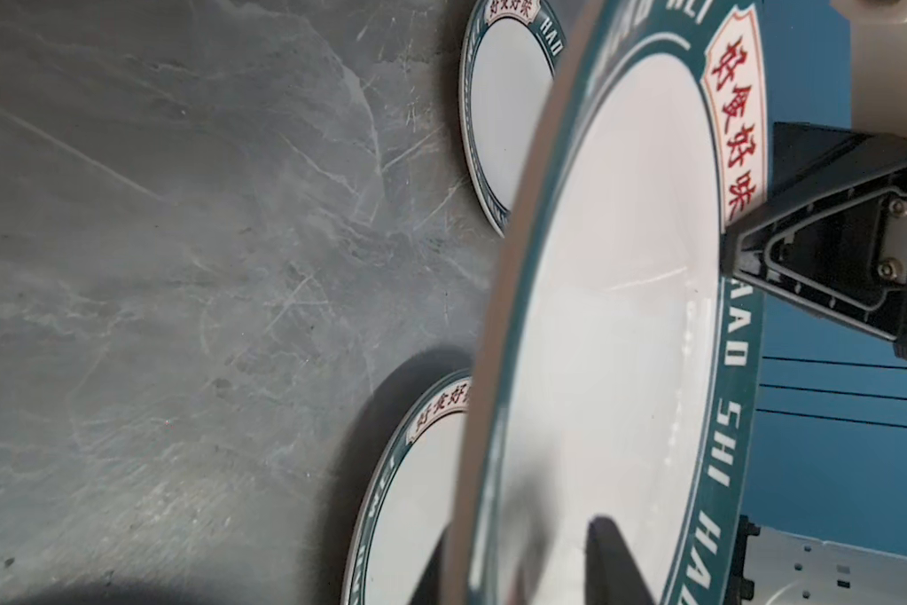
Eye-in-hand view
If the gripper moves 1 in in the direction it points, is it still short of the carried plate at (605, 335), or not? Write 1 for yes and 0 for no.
1
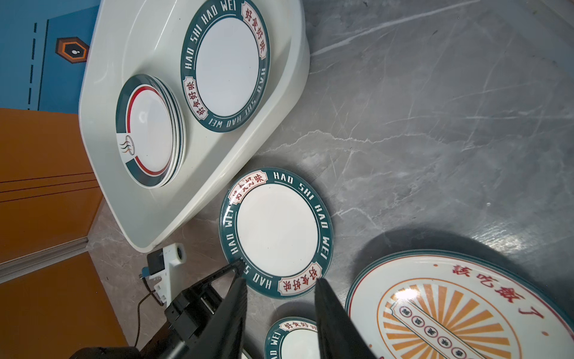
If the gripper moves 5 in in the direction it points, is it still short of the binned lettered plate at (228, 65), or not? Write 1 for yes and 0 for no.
1
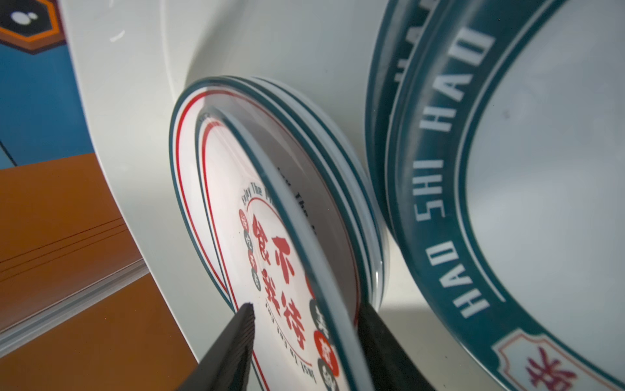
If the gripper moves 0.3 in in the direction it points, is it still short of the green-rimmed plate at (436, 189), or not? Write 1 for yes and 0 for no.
1
